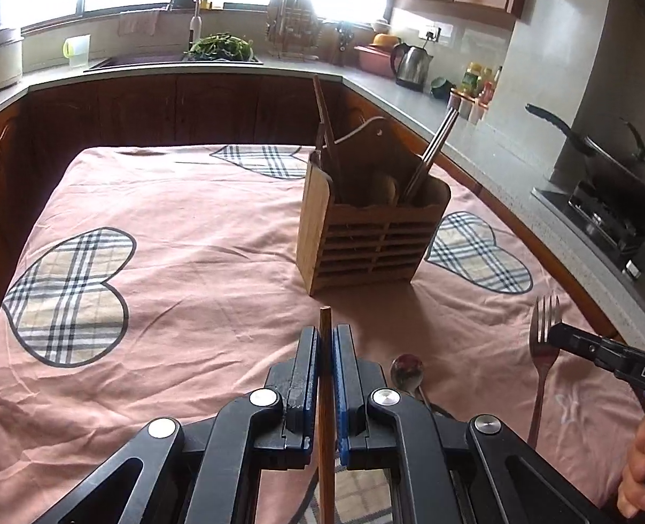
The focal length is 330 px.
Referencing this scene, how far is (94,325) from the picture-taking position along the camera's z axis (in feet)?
0.883

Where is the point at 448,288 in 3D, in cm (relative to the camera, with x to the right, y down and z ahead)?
(17.1, 3.6, 42.4)

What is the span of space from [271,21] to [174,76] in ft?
2.076

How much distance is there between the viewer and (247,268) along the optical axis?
15.01 inches

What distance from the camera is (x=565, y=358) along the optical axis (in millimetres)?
334

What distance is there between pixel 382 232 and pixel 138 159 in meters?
0.480

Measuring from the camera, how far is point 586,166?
601 mm

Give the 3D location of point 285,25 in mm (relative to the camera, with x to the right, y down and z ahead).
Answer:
(-192, -1211, 1370)

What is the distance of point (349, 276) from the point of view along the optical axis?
37.6cm

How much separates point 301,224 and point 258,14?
5.625 feet

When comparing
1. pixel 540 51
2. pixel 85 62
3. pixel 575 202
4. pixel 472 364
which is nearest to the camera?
pixel 472 364

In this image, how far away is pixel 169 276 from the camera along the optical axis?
34.2 cm

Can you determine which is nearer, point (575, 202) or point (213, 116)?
point (575, 202)

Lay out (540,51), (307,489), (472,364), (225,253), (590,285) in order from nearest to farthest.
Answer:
(307,489), (472,364), (225,253), (590,285), (540,51)

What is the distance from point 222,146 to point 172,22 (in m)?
1.367

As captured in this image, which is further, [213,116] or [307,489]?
[213,116]

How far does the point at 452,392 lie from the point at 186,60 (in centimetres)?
157.7

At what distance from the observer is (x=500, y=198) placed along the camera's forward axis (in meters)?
0.633

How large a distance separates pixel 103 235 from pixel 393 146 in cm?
37.9

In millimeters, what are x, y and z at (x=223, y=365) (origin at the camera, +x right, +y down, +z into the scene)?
(-89, 94, 279)

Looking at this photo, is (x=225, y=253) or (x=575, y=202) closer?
(x=225, y=253)

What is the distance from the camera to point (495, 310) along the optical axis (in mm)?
404

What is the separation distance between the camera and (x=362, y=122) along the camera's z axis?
3.901 feet
